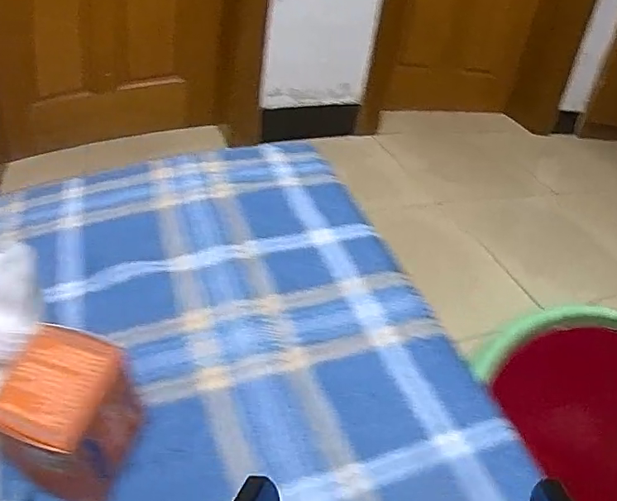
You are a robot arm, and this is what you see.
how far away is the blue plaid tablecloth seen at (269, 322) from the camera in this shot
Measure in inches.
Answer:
Somewhere near 9.8 in.
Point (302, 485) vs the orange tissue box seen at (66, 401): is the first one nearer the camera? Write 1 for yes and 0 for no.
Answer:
0
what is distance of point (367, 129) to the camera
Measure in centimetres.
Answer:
Maybe 179.5 cm.
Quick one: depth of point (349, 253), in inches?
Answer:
Depth: 11.6 in.
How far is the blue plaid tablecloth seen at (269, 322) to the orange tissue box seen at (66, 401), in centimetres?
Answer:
It comes to 11.4 cm.
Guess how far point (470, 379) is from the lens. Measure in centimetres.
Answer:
I'd say 22.6 cm.
